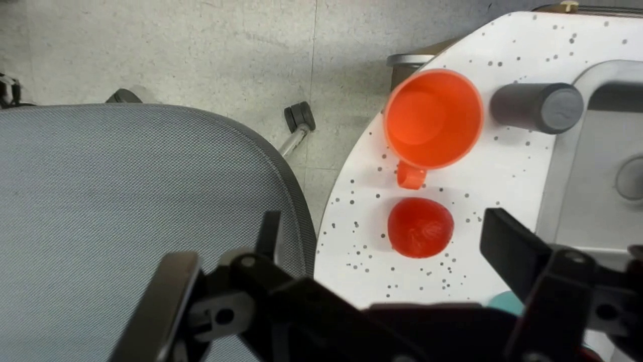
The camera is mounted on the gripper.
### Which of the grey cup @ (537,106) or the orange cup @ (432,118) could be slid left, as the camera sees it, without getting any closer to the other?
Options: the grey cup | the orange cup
the orange cup

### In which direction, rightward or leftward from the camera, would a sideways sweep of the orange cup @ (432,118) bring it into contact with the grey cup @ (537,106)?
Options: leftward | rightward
rightward

